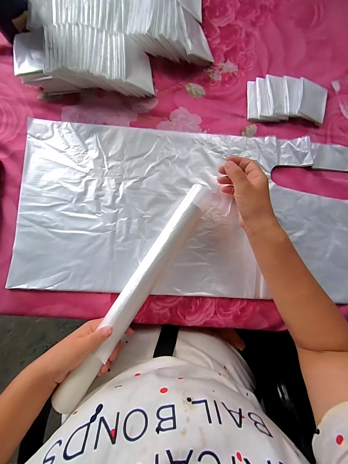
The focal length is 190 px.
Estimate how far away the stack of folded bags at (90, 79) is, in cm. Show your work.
Edge pixels: (13, 60), (150, 65)
Physical size ≈ 25.2 cm
Size in pixels = √((150 - 13)² + (65 - 60)²) = 137 px
Distance = focal length × physical size / size in pixels = 190 × 25.2 / 137 = 34.9 cm
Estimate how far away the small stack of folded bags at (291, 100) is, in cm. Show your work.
Edge pixels: (246, 97), (326, 101)
Physical size ≈ 16.0 cm
Size in pixels = √((326 - 246)² + (101 - 97)²) = 80 px
Distance = focal length × physical size / size in pixels = 190 × 16.0 / 80 = 38.0 cm
